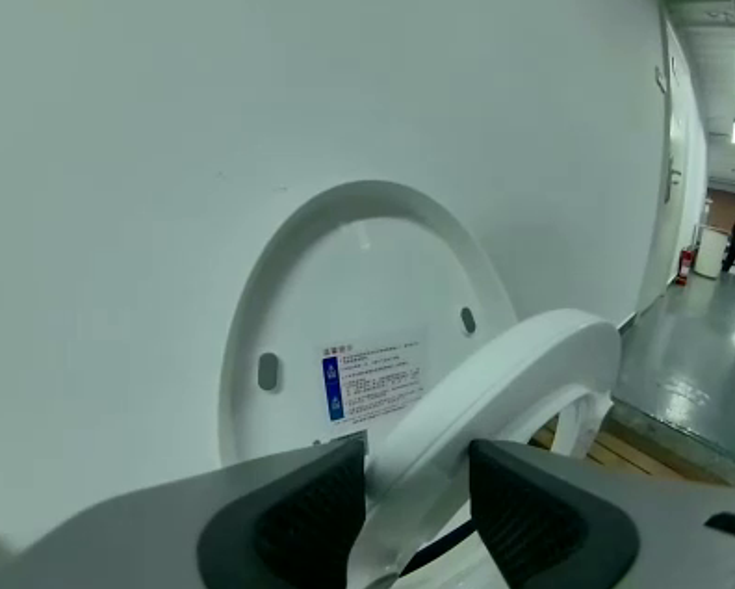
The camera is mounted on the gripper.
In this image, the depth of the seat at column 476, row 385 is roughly 95 millimeters.
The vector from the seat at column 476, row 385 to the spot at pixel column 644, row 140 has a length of 1530 millimeters.
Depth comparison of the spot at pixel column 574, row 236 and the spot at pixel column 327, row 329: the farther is the spot at pixel column 574, row 236.
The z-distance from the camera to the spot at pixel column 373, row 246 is 341 millimeters.
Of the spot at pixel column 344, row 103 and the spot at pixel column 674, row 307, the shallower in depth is the spot at pixel column 344, row 103.
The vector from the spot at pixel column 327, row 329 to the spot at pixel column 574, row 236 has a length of 723 millimeters.
